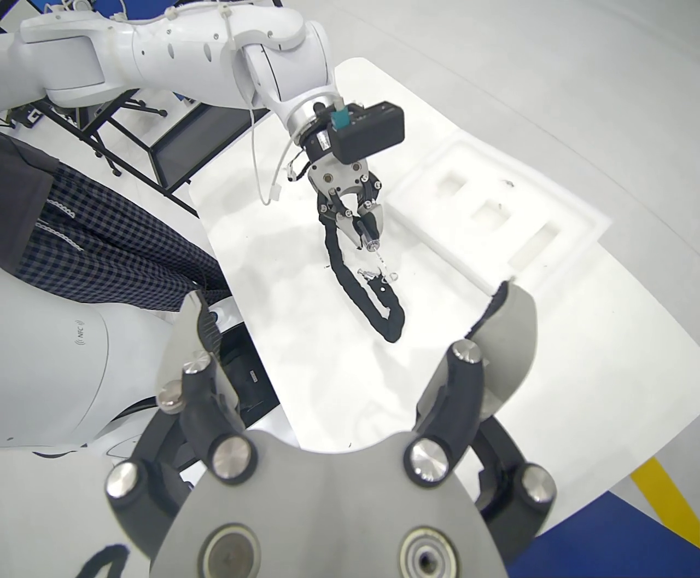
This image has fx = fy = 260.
1. What distance separates the point at (445, 65) from the camera, in centimeters?
About 142.6 cm from the camera.
2. Give the depth of the point at (352, 287) relative to the camera. (in centimeters)
I'd estimate 49.2 cm.
3. camera to the point at (442, 97) distance pls
(in centimeters)
It's 136.6 cm away.
4. Given the point at (497, 17) and the point at (485, 197), return the one farther from the camera.
Probably the point at (497, 17).
